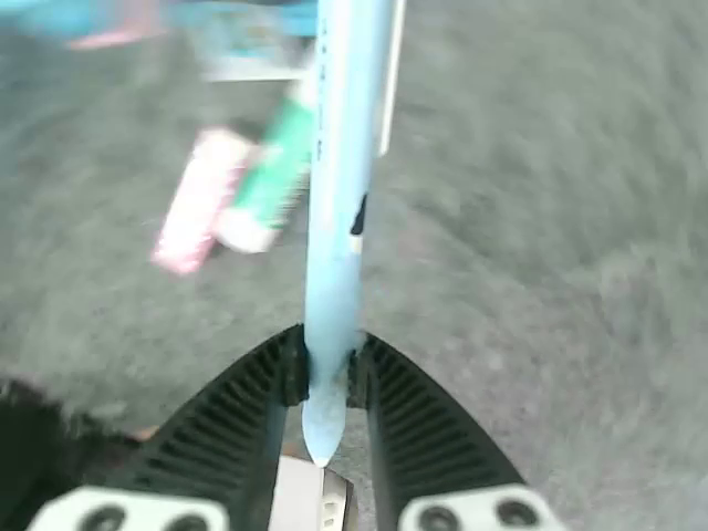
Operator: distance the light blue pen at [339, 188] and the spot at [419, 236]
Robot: Around 10.4 cm.
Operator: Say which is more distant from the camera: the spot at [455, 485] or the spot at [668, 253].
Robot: The spot at [668, 253].
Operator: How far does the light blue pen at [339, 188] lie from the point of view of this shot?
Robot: Around 10.7 cm.
